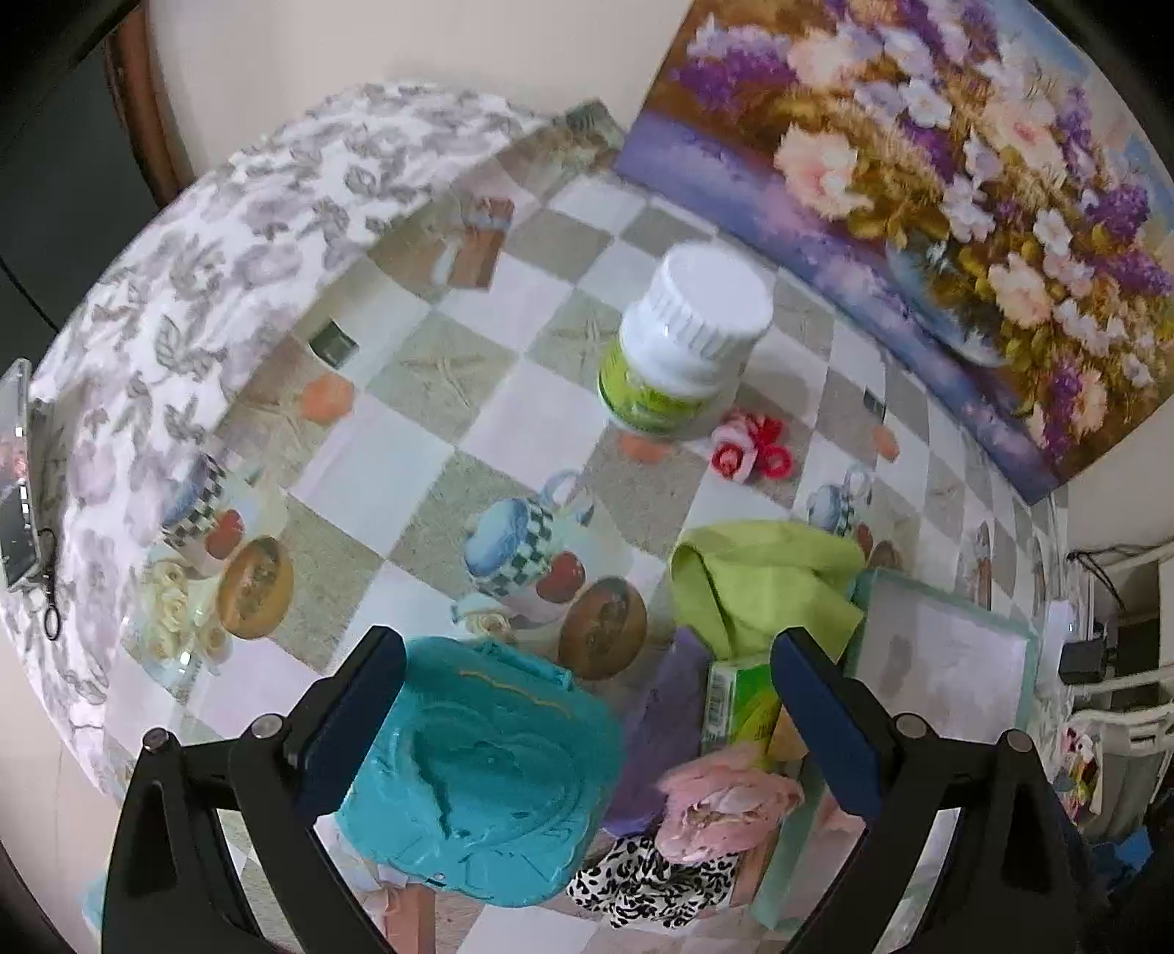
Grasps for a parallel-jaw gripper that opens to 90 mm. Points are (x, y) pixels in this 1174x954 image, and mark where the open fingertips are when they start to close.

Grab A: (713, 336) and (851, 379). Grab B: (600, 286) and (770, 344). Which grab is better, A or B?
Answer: B

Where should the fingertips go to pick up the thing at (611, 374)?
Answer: [[619, 289], [758, 381]]

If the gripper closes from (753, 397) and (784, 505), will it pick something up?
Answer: Yes

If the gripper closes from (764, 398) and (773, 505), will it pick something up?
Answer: Yes

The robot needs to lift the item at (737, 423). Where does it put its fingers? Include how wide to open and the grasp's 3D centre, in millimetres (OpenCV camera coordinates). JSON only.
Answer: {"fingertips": [[759, 402], [775, 499]], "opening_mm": 63, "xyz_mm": [110, -33, 254]}

